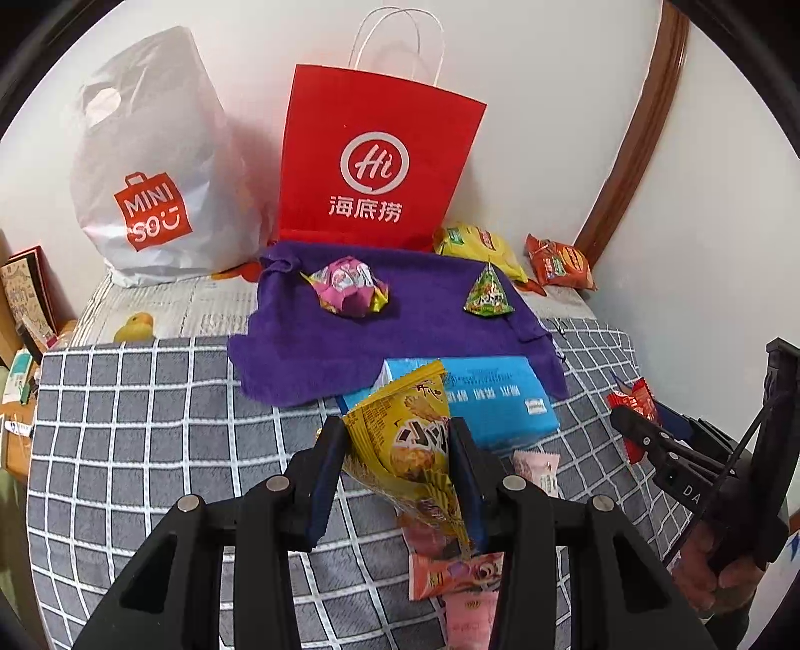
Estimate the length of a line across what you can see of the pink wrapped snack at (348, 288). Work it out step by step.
Real size: about 6.6 cm
Edges: (337, 261), (361, 318)
Size in pixels = sqrt((361 - 337)^2 + (318 - 261)^2) = 62 px
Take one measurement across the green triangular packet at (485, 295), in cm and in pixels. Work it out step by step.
Real size: about 6.2 cm
Edges: (463, 306), (503, 287)
Size in pixels = sqrt((503 - 463)^2 + (306 - 287)^2) = 44 px
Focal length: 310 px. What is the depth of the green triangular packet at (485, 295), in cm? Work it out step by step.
Depth = focal length * real size / size in pixels = 310 * 6.2 / 44 = 43.7 cm
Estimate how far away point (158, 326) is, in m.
0.28
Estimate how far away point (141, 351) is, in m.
0.23
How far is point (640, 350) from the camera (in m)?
0.54
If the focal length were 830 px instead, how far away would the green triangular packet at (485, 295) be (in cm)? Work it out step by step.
Depth = focal length * real size / size in pixels = 830 * 6.2 / 44 = 117.0 cm
